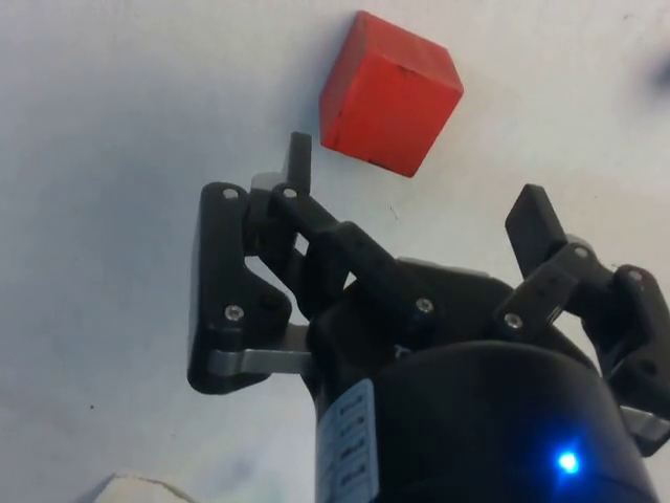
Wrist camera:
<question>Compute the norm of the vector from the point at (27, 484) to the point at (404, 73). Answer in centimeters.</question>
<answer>48.5 cm</answer>
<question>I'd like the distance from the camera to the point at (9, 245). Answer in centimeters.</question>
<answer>38.9 cm</answer>
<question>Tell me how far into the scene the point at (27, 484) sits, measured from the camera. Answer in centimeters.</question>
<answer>54.9 cm</answer>
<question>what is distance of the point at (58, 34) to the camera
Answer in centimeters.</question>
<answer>31.0 cm</answer>
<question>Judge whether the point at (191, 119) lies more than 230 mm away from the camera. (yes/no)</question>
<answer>Yes</answer>
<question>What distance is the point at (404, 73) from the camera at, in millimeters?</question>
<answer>275 mm</answer>
